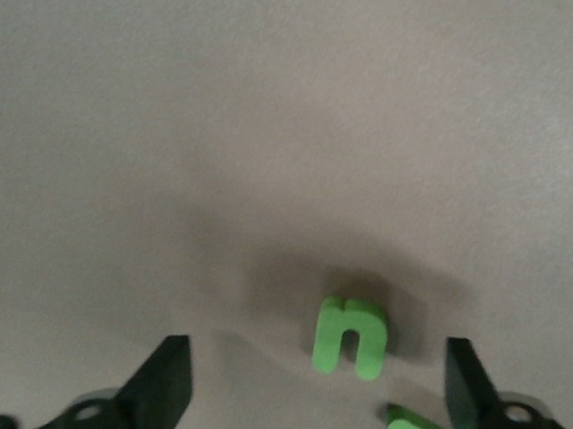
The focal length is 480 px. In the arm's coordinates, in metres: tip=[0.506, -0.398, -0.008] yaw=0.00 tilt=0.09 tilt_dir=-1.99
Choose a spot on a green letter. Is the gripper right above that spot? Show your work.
Green letter: pixel (341, 314)
Where the gripper would land: (318, 367)
Gap right in the image: about 0.010 m
Gap up in the image: about 0.023 m
Image right, in the arm's axes = (cos(yaw), sin(yaw)) = (cos(0.00), sin(0.00)) = (1.000, 0.000)
Image up, in the arm's axes = (-sin(yaw), cos(yaw)) = (0.000, 1.000)
Move = gap right * image right + gap up * image up = 0.010 * (1.000, 0.000) + 0.023 * (0.000, 1.000) = (0.010, 0.023) m
Target = tip + move = (0.506, -0.398) + (0.010, 0.023) = (0.516, -0.375) m
Length of the move = sqrt(0.010^2 + 0.023^2) = 0.025 m
Lined up (within 0.02 m)? 0.025 >= 0.02, so no
